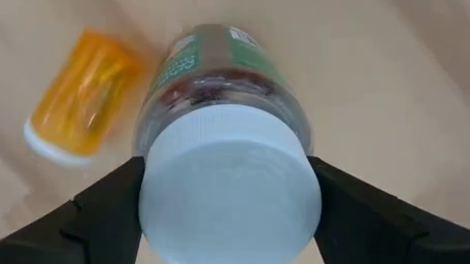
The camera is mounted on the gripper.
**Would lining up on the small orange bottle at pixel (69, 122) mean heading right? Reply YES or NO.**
NO

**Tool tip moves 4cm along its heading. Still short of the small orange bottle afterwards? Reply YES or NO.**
YES

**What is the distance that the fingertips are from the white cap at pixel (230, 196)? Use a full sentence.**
Right now, the white cap at pixel (230, 196) is 2.5cm from the gripper tips.

